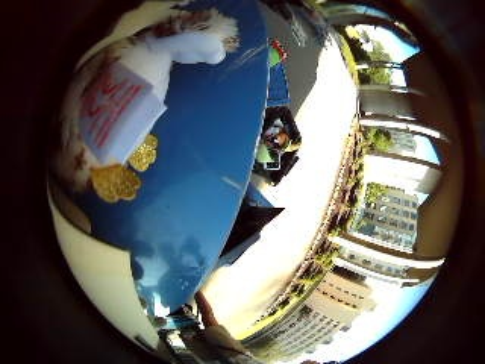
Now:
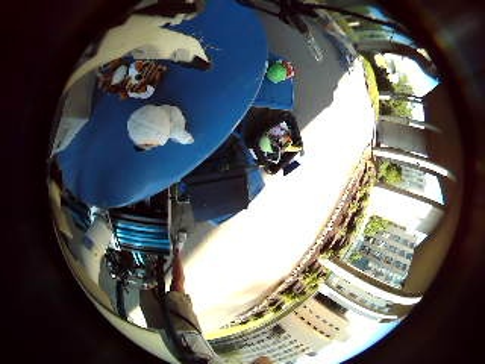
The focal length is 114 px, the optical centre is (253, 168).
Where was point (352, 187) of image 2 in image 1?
[347, 161]
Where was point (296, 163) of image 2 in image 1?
[296, 158]
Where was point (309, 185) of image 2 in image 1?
[310, 175]
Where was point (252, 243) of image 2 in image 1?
[265, 249]
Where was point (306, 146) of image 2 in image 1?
[301, 135]
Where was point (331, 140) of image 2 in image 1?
[322, 122]
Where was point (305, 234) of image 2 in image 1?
[312, 221]
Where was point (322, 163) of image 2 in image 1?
[317, 148]
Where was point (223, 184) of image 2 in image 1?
hidden
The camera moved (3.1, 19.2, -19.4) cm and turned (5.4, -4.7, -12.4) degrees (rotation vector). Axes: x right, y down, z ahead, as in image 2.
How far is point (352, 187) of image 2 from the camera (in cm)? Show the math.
In image 1: (347, 161)
Lens distortion: too large to triangulate
Depth by eye ≈ 378.7 cm
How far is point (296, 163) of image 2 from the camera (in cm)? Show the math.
In image 1: (296, 158)
Lens distortion: small
Corrected for the turn = (296, 158) rotated by (-5.4, 4.7, 12.4) degrees = (307, 179)
Shift in y = 179 - 163 = 16 px
Pixels from centre = 179 - 168 = 11 px
Depth = (focal length · move down - pixels from centre · move ahead) / shift = (114 · 19.2 - 11 · (-19.4)) / 16 = (2188.8 - (-213.4)) / 16 = 2402.2 / 16 = 150.1 cm
